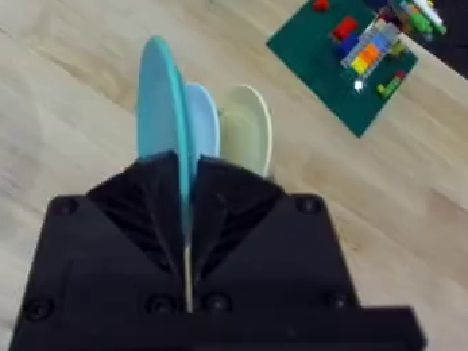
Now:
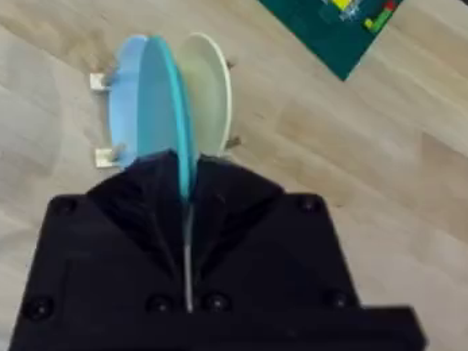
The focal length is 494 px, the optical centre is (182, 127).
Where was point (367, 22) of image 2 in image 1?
[379, 87]
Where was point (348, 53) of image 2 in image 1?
[363, 113]
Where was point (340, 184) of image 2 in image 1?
[356, 229]
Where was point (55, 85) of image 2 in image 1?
[111, 126]
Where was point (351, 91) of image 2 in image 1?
[366, 147]
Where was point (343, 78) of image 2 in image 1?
[358, 136]
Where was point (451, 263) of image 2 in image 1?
[460, 312]
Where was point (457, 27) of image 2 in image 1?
[458, 97]
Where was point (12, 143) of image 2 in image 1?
[72, 173]
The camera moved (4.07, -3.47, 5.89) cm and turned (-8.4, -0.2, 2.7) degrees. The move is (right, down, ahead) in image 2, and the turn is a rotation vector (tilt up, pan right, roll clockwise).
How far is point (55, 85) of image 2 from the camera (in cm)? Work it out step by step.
Same point in image 1: (111, 126)
Lens distortion: small
Corrected for the turn = (111, 126) rotated by (8.4, 0.2, -2.7) degrees = (110, 56)
Shift in x = 110 - 55 = 55 px
Pixels from centre = 110 - 182 = -72 px
Depth = (focal length * move right - pixels from centre * move ahead) / shift = (494 * 4.07 - (-72) * 5.89) / 55 = (2010.58 - (-424.08)) / 55 = 2434.66 / 55 = 44.3 cm
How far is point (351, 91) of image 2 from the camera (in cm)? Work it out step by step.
Same point in image 1: (366, 147)
Lens distortion: small
Corrected for the turn = (366, 147) rotated by (8.4, 0.2, -2.7) degrees = (368, 66)
Shift in y = 66 - 91 = -25 px
Pixels from centre = 66 - 127 = -61 px
Depth = (focal length * move down - pixels from centre * move ahead) / shift = (494 * (-3.47) - (-61) * 5.89) / (-25) = (-1714.18 - (-359.29)) / (-25) = -1354.89 / (-25) = 54.2 cm
